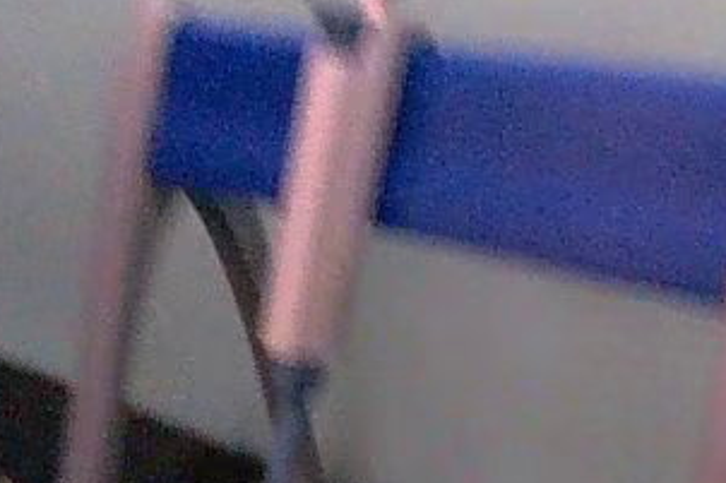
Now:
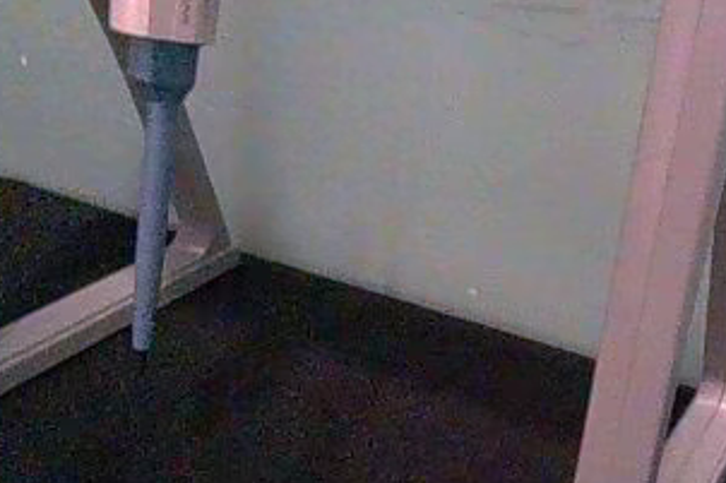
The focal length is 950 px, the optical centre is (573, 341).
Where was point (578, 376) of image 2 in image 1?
out of view
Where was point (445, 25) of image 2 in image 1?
[532, 311]
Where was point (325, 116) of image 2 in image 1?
[422, 380]
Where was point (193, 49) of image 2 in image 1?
[326, 365]
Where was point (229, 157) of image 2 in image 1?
[334, 409]
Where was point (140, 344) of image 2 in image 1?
out of view
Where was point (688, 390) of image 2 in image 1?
out of view
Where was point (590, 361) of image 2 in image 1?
out of view
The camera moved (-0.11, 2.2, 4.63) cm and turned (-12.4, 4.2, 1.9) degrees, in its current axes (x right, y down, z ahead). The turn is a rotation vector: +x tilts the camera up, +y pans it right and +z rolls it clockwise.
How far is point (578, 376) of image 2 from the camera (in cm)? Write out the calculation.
In image 1: out of view, so can't triangulate
Depth ~ 42.8 cm
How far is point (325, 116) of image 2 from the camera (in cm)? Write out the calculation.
In image 1: (422, 380)
Lens distortion: small
Without the rotation = (422, 380) rotated by (12.4, -4.2, -1.9) degrees = (345, 178)
Disparity in y = 178 - 116 = 62 px
Pixels from centre = 178 - 341 = -163 px
Depth = (focal length * move down - pixels from centre * move ahead) / disparity = (950 * 2.2 - (-163) * 4.63) / 62 = (2090 - (-754.69)) / 62 = 2844.69 / 62 = 45.9 cm
